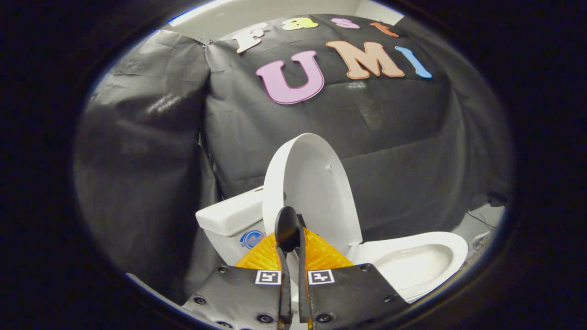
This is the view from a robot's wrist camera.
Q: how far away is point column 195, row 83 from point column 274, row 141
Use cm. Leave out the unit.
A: 57.1
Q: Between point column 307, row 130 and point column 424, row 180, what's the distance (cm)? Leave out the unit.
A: 63.6
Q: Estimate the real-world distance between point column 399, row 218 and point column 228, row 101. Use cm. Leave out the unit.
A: 108.6
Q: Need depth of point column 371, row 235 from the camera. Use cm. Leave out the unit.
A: 61.9
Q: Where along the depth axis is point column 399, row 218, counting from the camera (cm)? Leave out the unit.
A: 58.0
